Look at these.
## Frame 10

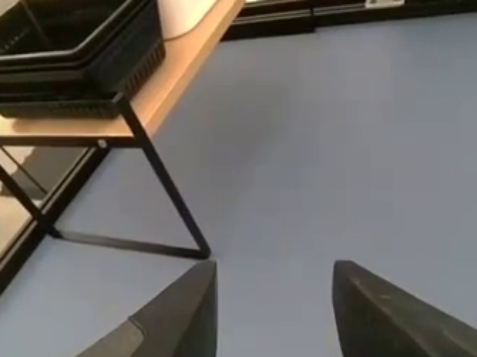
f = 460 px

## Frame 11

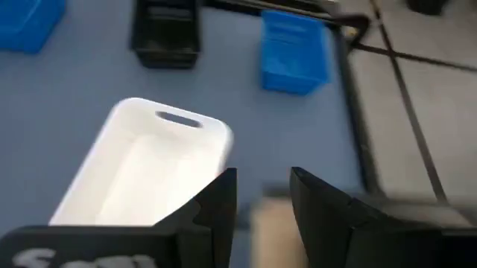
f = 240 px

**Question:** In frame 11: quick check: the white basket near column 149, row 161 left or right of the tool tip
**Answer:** left

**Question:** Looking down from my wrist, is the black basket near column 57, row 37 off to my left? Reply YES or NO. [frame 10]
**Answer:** YES

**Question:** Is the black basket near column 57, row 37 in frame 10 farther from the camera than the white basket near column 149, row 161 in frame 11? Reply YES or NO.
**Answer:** YES

